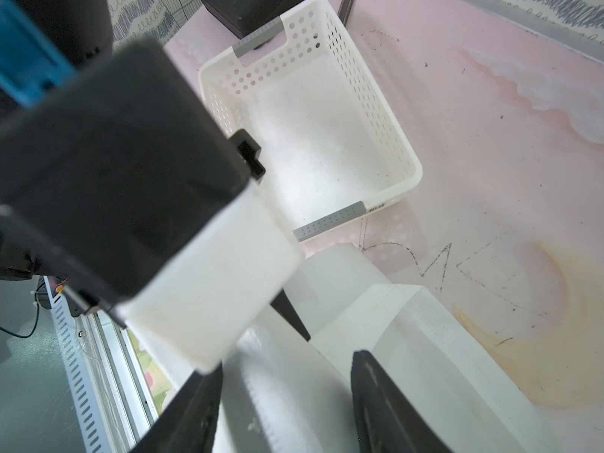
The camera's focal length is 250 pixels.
<question>How far is the fingertip position from the white basket at (339,161) in inches? No need to be exact. Number only.</question>
<answer>12</answer>
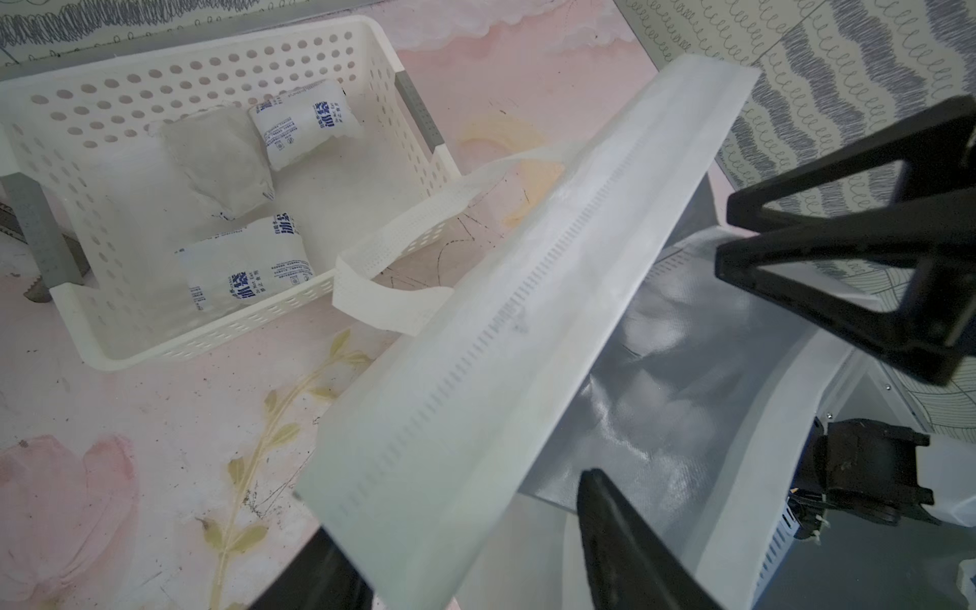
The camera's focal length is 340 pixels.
<question>How far is the fingertip position from the basket at (83,115) in inches? No need to be exact. Number only.</question>
<answer>16</answer>
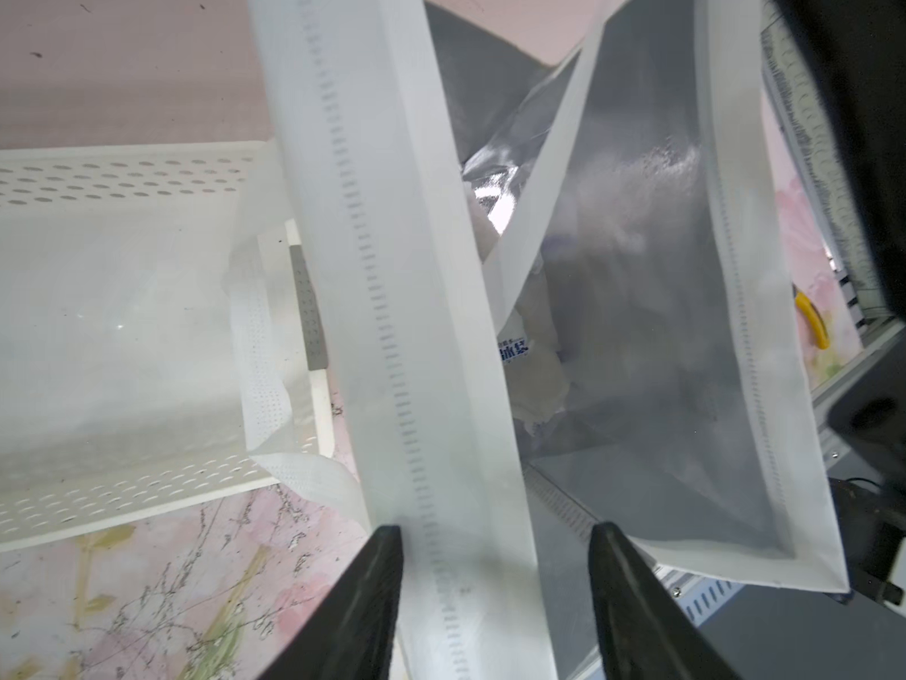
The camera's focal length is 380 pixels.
<question>How far is the fingertip position from the white perforated basket at (99,403) in inches? No need to be exact. Number only.</question>
<answer>15</answer>
